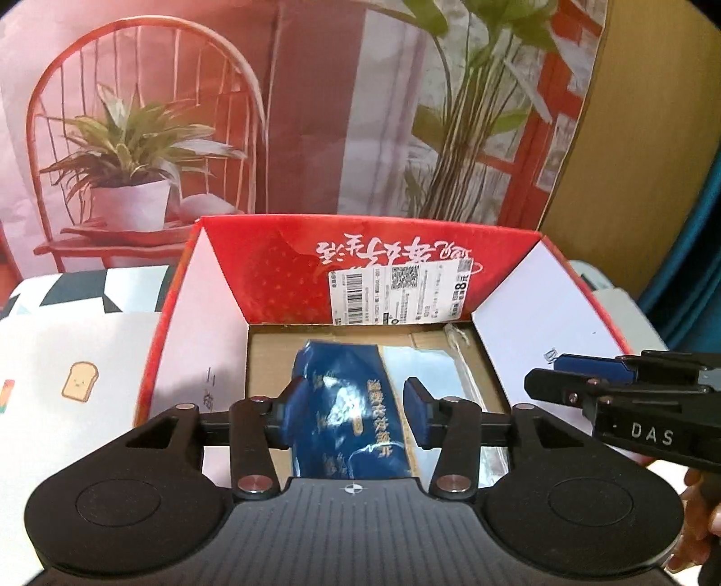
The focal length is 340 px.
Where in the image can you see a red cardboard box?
(360, 227)

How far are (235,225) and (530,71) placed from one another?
48.9cm

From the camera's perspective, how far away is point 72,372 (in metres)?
0.250

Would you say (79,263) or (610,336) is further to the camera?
(79,263)

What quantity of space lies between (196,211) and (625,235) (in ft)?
2.599

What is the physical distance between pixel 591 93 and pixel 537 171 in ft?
0.636

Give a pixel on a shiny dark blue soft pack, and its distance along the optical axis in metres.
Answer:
(342, 374), 0.247 metres

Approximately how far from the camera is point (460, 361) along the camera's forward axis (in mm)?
315

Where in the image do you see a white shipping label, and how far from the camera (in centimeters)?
[397,293], 30.6 centimeters

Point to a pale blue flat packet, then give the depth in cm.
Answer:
(432, 365), 30.3 cm

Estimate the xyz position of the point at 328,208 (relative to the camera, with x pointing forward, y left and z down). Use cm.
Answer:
(52.1, 4.1, -15.3)

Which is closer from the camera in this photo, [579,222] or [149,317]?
[149,317]

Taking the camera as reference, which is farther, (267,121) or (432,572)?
(267,121)

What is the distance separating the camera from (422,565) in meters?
0.040

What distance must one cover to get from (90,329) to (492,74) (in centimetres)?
62.1

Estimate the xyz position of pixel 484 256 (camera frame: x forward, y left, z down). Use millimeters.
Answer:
(293, -119, -45)

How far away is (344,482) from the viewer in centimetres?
6.2

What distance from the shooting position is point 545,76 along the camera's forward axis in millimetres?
380

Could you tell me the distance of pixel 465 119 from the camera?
43.1 centimetres

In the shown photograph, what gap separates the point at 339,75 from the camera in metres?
0.367

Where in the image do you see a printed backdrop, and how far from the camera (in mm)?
(315,112), 403 mm

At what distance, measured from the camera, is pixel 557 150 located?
47.6 cm
